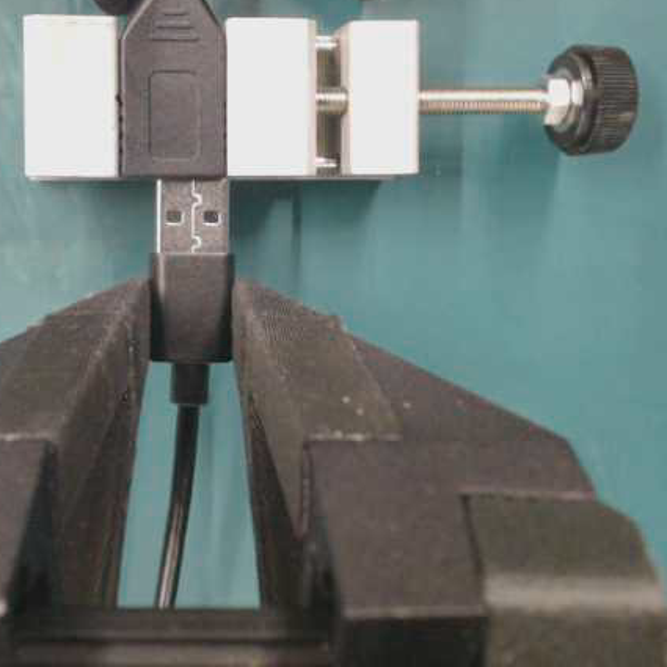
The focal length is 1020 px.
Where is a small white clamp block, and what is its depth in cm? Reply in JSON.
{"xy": [71, 51], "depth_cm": 14.6}
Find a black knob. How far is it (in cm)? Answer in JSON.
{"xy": [598, 124], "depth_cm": 16.4}
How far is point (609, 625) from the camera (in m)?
0.064
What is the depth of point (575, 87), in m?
0.166
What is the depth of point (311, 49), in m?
0.153
